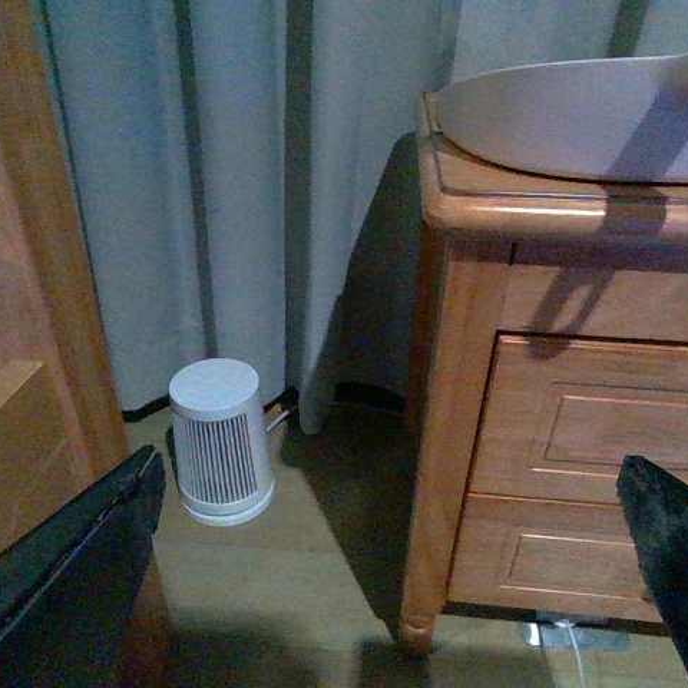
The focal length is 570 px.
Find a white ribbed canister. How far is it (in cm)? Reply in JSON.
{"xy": [221, 443], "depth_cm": 72.4}
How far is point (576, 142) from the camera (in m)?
0.336
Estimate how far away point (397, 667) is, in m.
0.607
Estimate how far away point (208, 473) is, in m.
0.750
